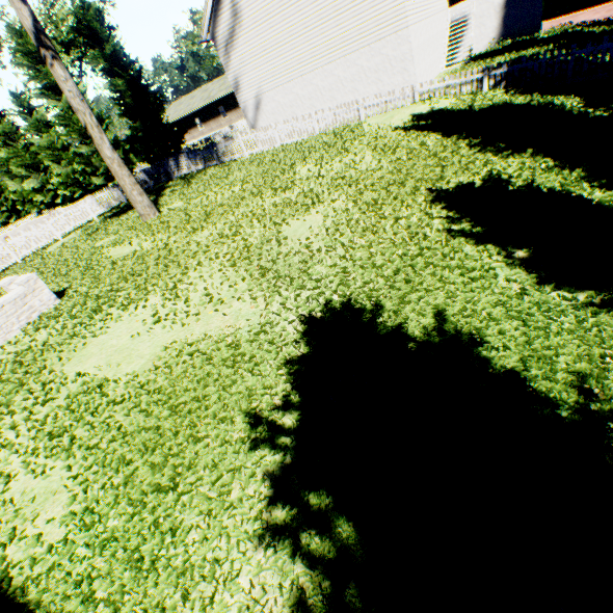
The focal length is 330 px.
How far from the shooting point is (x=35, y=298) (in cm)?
936

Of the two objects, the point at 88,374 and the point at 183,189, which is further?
the point at 183,189

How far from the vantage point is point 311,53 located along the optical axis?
55.7ft

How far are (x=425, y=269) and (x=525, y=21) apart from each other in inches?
958

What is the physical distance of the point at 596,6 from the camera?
2675cm

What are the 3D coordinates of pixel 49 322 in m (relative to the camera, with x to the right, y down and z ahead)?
(-6.53, 0.42, 8.61)

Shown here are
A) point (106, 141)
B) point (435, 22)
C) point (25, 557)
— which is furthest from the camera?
point (435, 22)

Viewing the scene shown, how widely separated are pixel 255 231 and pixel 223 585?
25.1 ft

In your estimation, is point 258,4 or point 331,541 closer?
point 331,541

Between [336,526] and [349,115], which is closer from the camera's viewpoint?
[336,526]

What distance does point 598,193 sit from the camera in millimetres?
6289

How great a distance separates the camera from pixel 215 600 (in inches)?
110

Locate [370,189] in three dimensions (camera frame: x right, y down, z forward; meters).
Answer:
(1.66, -3.02, 8.65)

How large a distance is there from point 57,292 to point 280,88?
15509 millimetres

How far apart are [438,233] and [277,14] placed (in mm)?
16826

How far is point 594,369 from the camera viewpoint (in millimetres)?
3572

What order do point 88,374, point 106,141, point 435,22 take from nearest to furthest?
point 88,374, point 106,141, point 435,22

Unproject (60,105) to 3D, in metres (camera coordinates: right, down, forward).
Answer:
(-20.90, -17.11, 29.28)

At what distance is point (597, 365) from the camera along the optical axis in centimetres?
350

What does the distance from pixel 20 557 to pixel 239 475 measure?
2463 mm

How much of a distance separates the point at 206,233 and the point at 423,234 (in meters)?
6.65

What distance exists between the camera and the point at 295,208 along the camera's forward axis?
9332 millimetres

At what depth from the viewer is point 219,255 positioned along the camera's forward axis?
27.9ft
